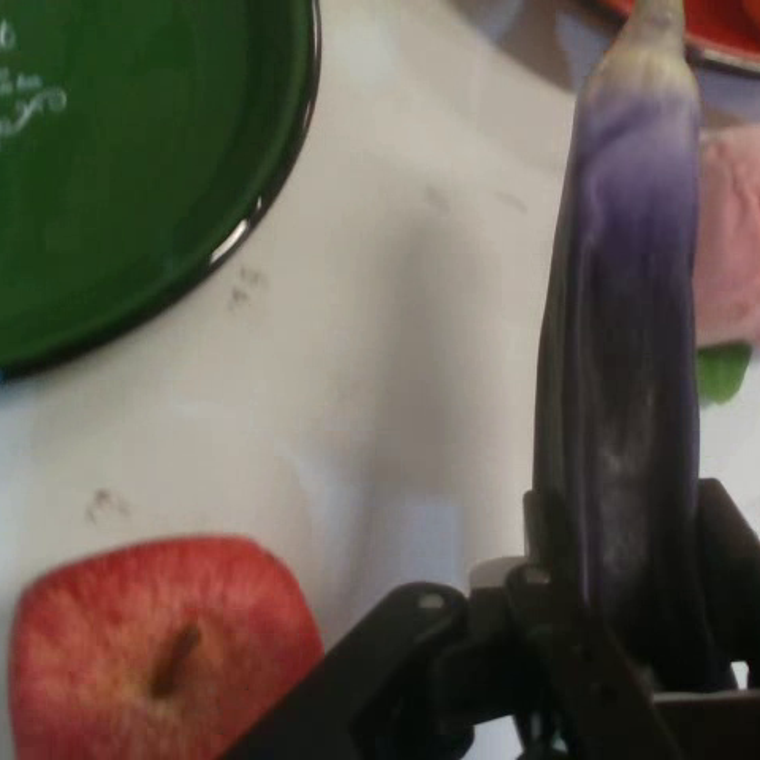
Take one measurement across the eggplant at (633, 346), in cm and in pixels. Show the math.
Actual span ≈ 2.8 cm
Opposite edges: (541, 351), (694, 344)
Span in pixels = sqrt((694 - 541)^2 + (351 - 344)^2) = 153 px
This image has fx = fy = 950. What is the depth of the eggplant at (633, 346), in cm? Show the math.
Distance = focal length * actual span / span in pixels = 950 * 2.8 / 153 = 17.4 cm
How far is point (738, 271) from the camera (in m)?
0.27
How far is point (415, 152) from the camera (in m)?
0.31
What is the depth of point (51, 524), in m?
0.26
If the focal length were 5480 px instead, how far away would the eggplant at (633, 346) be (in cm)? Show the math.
Distance = focal length * actual span / span in pixels = 5480 * 2.8 / 153 = 100.3 cm
